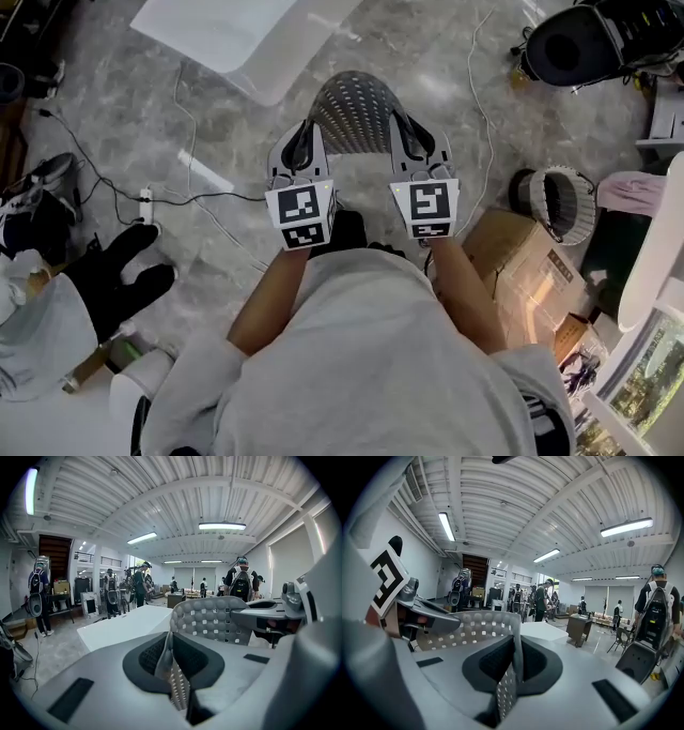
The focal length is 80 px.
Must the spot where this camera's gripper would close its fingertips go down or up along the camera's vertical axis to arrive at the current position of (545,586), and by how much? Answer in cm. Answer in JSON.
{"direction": "up", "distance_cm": 29.3}

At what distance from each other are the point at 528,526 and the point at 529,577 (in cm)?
352.2

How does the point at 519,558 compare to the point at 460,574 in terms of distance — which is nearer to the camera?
the point at 460,574

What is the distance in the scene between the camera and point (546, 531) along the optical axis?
175.1 cm

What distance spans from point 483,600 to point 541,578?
3581 mm

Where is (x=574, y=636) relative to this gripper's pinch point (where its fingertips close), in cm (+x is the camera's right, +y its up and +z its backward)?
(157.1, -103.3, -155.1)

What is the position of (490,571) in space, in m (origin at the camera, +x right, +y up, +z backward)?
(-1.150, 1.119, -3.711)

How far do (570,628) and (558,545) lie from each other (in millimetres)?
2529

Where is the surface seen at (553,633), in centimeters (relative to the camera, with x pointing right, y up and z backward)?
(67.0, -65.6, -120.8)

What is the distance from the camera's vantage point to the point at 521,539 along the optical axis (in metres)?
2.106

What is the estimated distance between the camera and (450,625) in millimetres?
117

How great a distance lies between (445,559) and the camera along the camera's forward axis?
3.498 metres

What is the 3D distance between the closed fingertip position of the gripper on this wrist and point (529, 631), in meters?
1.301

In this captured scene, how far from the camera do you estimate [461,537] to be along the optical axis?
1.990m

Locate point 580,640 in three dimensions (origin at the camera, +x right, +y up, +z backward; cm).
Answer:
(163.4, -113.6, -150.9)

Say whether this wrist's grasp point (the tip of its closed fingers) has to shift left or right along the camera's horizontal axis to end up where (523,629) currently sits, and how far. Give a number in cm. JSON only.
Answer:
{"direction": "right", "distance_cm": 17.5}

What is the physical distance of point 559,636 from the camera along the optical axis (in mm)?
1104

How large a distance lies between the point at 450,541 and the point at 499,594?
3072 mm

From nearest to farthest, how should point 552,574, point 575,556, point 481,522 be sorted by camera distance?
point 481,522 → point 575,556 → point 552,574

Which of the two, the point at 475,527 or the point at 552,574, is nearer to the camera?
the point at 475,527

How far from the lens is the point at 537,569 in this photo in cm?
433.1

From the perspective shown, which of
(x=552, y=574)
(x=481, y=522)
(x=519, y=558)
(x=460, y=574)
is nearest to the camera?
(x=481, y=522)

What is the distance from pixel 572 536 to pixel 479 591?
3727 mm

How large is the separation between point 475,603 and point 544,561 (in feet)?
12.053

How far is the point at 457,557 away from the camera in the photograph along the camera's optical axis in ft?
10.946

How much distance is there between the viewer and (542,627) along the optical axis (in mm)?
1472

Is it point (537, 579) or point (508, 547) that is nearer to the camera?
point (508, 547)
